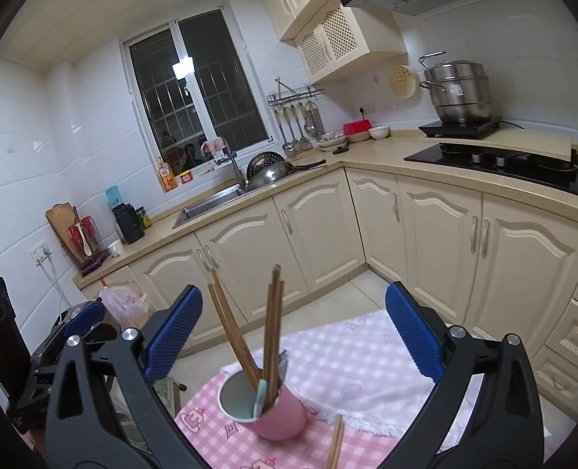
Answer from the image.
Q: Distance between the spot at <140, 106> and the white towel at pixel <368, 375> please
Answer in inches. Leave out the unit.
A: 76
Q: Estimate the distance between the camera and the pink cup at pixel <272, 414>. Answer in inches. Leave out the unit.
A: 8
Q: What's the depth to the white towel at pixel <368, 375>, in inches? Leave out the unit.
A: 11
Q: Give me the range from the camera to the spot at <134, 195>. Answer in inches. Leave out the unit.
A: 54
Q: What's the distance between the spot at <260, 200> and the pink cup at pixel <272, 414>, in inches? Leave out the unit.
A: 40
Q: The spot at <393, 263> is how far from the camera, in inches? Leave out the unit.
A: 46
